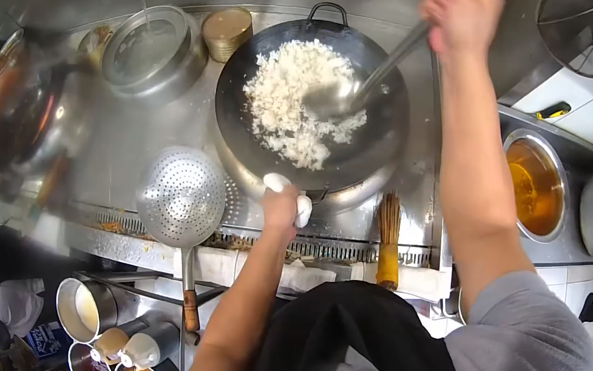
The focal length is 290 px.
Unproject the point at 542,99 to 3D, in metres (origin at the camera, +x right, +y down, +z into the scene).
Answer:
(0.657, -0.249, 0.534)

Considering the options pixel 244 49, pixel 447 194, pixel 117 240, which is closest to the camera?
pixel 447 194

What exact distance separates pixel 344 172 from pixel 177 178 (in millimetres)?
432

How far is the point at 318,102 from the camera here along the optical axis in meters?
0.543

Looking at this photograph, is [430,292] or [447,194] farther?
[430,292]

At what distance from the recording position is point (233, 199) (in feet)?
2.563

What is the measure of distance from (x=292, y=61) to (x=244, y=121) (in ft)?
0.677

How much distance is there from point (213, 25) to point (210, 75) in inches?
6.62

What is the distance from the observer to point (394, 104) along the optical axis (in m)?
0.643

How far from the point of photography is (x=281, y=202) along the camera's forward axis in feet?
1.553

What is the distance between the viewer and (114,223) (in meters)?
0.762

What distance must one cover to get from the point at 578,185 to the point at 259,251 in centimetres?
115.6

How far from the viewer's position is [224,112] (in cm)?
61.4

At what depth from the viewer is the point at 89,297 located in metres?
0.559

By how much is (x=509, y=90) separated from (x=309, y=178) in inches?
21.26

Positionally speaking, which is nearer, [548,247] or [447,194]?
[447,194]

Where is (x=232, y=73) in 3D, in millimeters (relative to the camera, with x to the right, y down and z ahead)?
(-157, -266, 638)

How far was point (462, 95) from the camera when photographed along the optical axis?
252 millimetres

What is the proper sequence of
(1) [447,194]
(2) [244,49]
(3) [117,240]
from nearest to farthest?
(1) [447,194] < (2) [244,49] < (3) [117,240]

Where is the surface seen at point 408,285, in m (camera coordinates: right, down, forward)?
(0.288, 0.261, 0.670)

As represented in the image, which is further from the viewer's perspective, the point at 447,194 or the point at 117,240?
the point at 117,240

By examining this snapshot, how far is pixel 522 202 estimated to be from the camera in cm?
59.3

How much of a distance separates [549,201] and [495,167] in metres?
0.620
